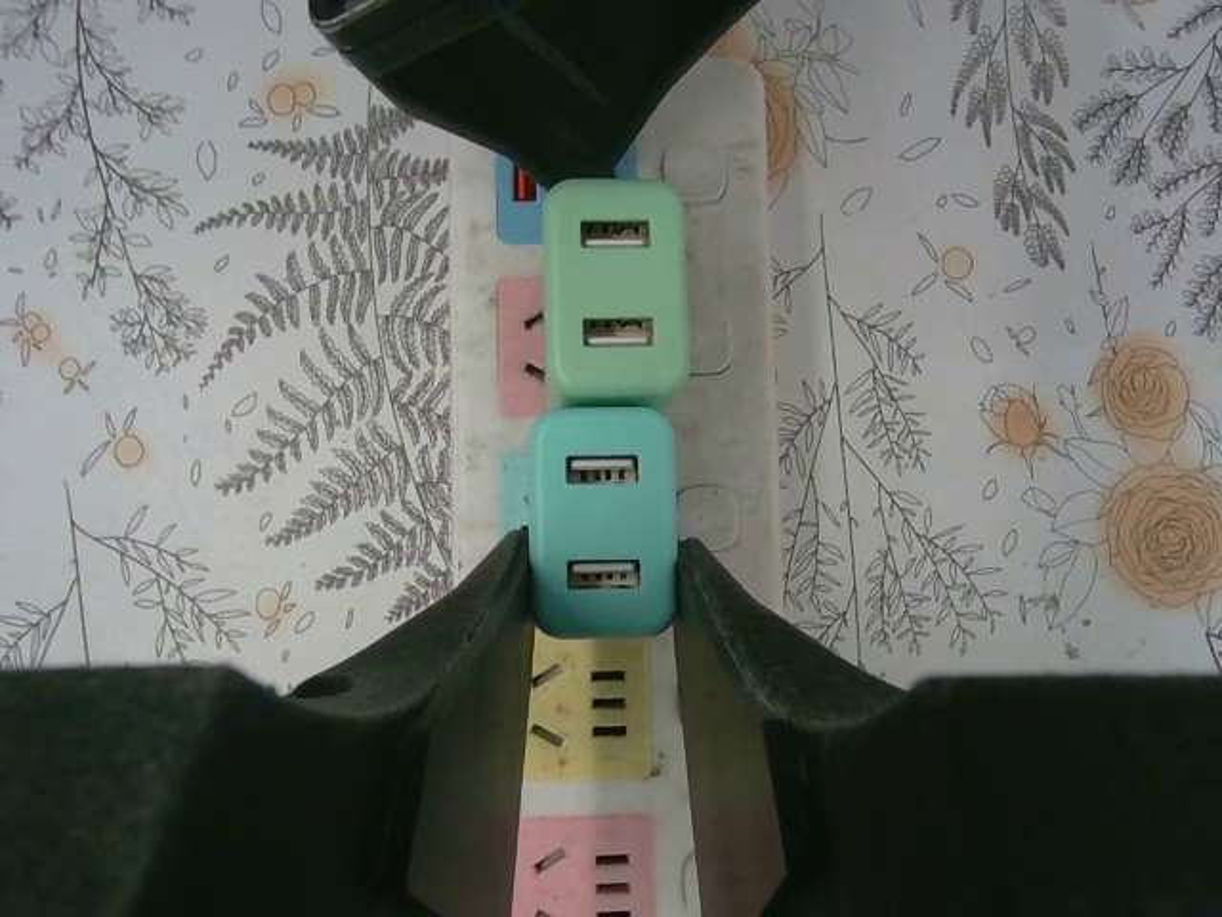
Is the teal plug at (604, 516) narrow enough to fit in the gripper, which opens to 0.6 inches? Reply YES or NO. NO
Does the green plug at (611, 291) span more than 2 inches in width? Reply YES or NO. NO
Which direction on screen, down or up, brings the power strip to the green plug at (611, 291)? up
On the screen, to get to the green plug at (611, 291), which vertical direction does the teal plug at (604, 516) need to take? up
